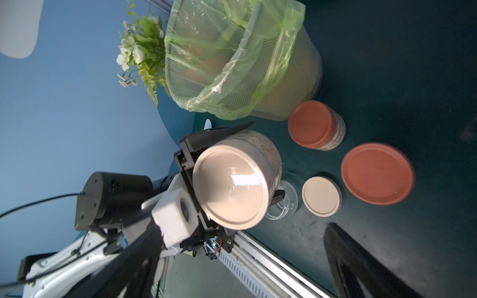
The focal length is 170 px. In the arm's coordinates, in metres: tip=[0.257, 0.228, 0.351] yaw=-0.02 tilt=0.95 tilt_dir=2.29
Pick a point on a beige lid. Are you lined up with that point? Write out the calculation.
Beige lid: pixel (231, 170)
Where the gripper would land, going straight down: (356, 191)
Error right in the picture: about -0.041 m
Error up in the picture: about 0.035 m
Picture right, in the arm's axes = (cos(yaw), sin(yaw)) = (cos(-0.02), sin(-0.02)) = (1.000, -0.020)
Picture up, in the arm's axes = (-sin(yaw), cos(yaw)) = (0.020, 1.000)
Move = error right * picture right + error up * picture up = -0.041 * (1.000, -0.020) + 0.035 * (0.020, 1.000) = (-0.040, 0.036) m
New position = tip + move = (0.257, 0.228) + (-0.040, 0.036) = (0.217, 0.264) m
Length of the move = sqrt((-0.040)^2 + 0.036^2) = 0.054 m
Lined up (within 0.02 m)? 0.054 >= 0.02, so no
